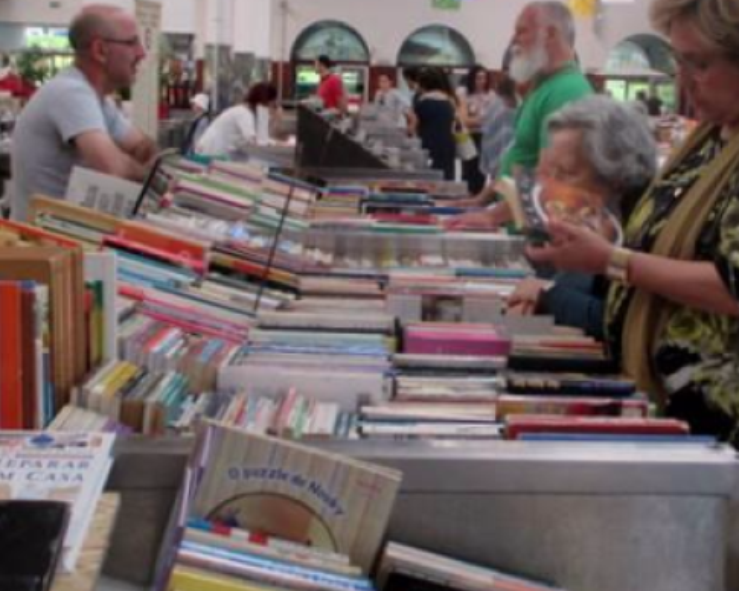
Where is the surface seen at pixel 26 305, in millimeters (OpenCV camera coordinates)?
(-439, 12, 1723)

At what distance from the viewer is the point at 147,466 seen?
163cm

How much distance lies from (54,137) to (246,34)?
19902mm

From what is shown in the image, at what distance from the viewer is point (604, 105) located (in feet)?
9.42

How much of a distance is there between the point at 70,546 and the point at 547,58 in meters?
3.38

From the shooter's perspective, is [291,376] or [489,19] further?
[489,19]

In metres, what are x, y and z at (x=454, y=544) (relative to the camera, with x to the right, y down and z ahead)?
(0.11, 0.32, 1.67)

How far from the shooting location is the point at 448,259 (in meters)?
4.02

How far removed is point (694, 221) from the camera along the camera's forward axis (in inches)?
81.8

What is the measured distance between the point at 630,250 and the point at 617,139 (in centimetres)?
75

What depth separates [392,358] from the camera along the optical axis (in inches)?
84.1

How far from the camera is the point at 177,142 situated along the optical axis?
13.2 m

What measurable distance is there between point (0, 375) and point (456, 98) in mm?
12654

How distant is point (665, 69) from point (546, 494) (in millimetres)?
29247

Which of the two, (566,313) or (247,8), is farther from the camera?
(247,8)

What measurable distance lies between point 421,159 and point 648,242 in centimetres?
747

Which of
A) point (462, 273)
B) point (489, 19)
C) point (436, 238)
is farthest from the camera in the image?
point (489, 19)

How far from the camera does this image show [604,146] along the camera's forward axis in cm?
284

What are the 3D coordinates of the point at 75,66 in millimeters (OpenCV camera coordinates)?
(-954, -750, 4316)

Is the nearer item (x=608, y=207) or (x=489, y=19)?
(x=608, y=207)

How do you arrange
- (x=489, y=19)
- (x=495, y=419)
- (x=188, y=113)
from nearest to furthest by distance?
(x=495, y=419)
(x=188, y=113)
(x=489, y=19)

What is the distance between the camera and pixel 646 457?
1665 mm

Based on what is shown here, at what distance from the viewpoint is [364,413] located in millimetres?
1868
